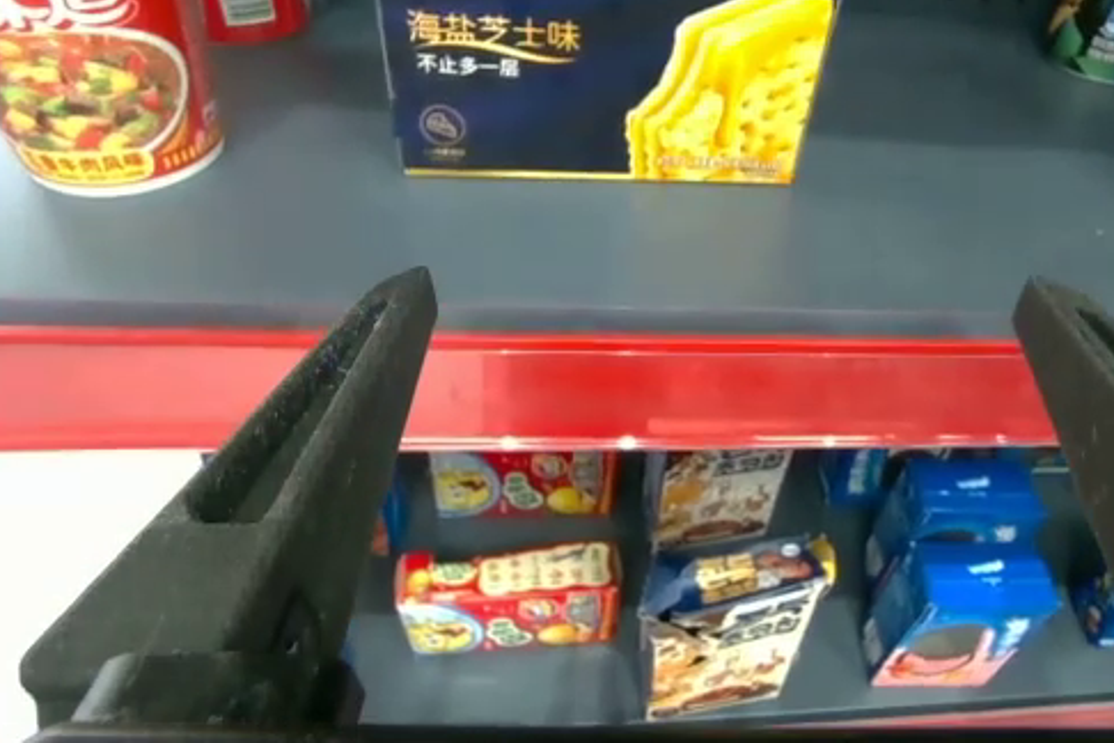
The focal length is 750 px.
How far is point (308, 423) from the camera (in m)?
0.09
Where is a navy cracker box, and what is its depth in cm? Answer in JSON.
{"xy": [603, 42], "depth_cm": 26.0}
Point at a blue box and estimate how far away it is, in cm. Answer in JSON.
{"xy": [966, 601], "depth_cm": 49.1}
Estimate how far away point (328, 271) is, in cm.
24.3
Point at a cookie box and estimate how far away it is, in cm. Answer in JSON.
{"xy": [526, 597], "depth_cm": 51.2}
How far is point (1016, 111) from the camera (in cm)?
38.7
